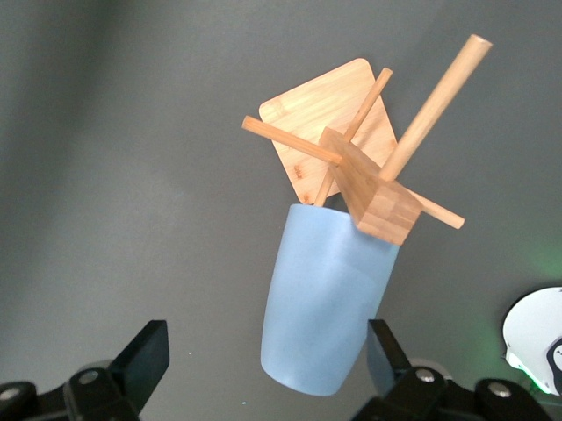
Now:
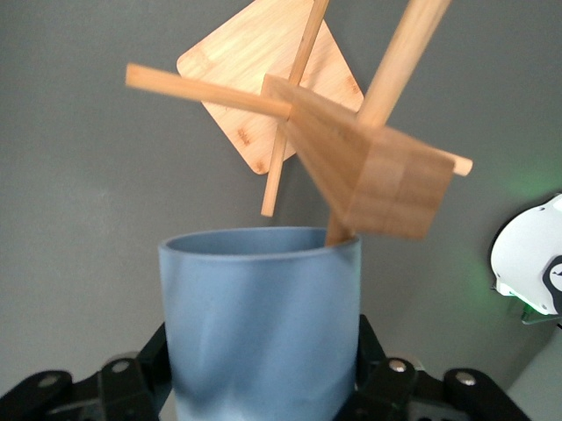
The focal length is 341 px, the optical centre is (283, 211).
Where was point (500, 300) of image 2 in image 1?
[509, 371]
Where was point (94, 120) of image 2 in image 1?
[188, 138]
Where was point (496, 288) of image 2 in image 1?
[506, 358]
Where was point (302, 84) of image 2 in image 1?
[354, 140]
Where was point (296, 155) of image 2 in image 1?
[339, 193]
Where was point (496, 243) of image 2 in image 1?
[510, 312]
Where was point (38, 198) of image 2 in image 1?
[133, 188]
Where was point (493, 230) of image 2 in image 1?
[511, 300]
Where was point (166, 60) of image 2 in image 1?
[251, 104]
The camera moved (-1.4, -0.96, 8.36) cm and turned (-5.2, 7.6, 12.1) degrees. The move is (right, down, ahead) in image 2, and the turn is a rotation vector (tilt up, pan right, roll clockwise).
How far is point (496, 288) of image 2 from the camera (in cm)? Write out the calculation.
Match in image 1: (506, 358)
Lens distortion: small
Corrected for the turn = (506, 358) rotated by (5.2, -7.6, -12.1) degrees = (461, 273)
Disparity in x = 461 - 496 = -35 px
Pixels from centre = 461 - 283 = 178 px
Depth = (focal length × move right - pixels from centre × move ahead) / disparity = (341 × (-1.4) - 178 × 8.36) / (-35) = (-477.4 - 1488.08) / (-35) = -1965.48 / (-35) = 56.2 cm
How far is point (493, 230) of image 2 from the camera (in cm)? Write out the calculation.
Match in image 1: (511, 300)
Lens distortion: small
Corrected for the turn = (511, 300) rotated by (5.2, -7.6, -12.1) degrees = (457, 222)
Disparity in x = 457 - 493 = -36 px
Pixels from centre = 457 - 283 = 174 px
Depth = (focal length × move right - pixels from centre × move ahead) / disparity = (341 × (-1.4) - 174 × 8.36) / (-36) = (-477.4 - 1454.64) / (-36) = -1932.04 / (-36) = 53.7 cm
